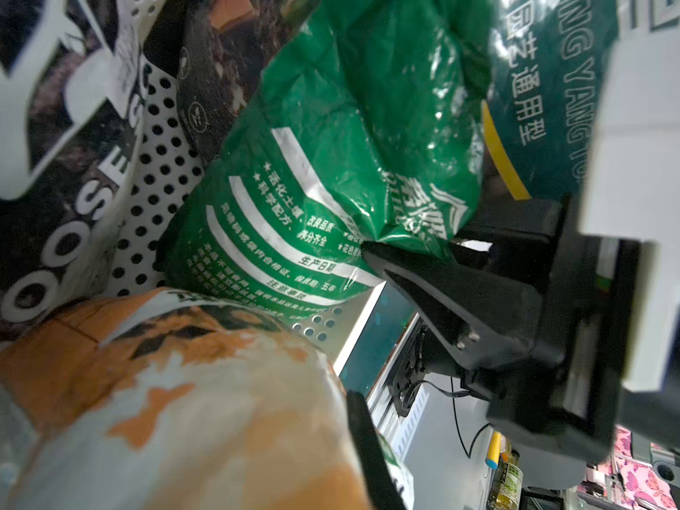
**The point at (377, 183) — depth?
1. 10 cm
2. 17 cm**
1

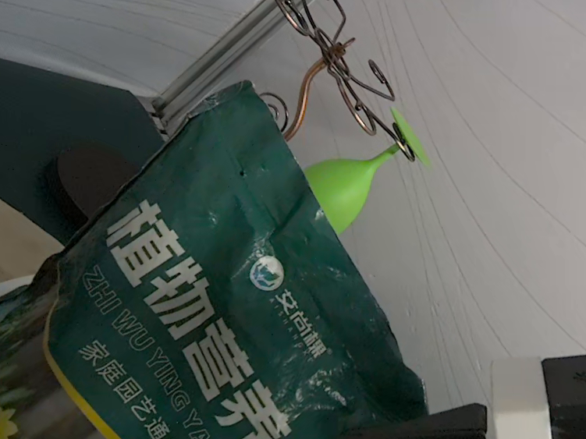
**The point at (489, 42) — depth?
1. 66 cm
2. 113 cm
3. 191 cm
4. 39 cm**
1

